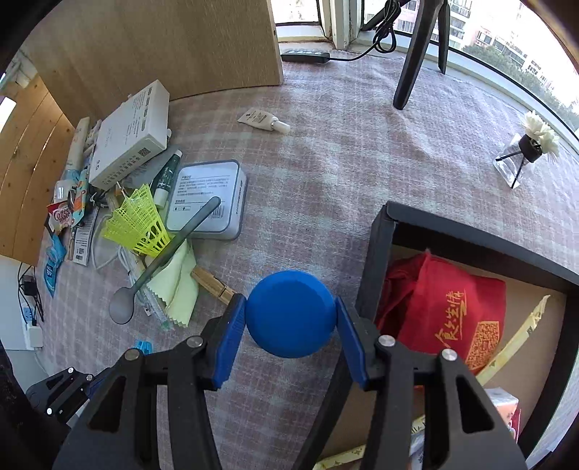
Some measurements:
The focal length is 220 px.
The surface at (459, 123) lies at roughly 18.4 cm from the camera.
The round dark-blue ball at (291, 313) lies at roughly 11.1 cm from the camera.
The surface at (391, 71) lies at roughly 21.3 cm from the camera.
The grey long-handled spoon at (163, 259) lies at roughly 16.3 cm from the camera.
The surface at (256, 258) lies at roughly 18.5 cm from the camera.
